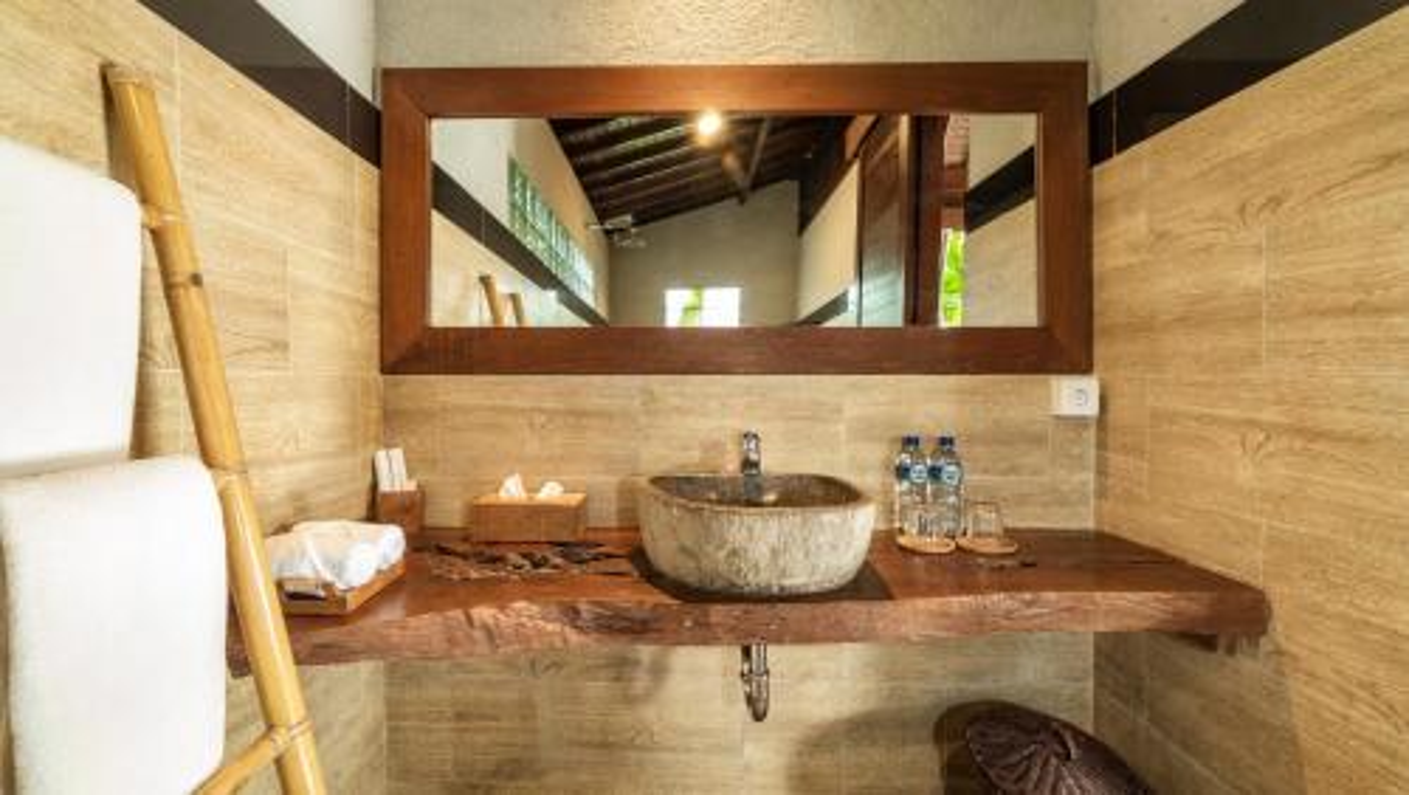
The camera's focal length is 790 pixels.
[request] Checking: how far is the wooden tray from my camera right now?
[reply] Estimated at 1.18 m.
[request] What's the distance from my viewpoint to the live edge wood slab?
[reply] Around 1.22 m.
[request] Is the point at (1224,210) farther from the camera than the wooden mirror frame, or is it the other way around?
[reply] The wooden mirror frame, by depth.
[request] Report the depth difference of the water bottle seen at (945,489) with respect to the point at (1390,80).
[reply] 0.59 m, approximately.
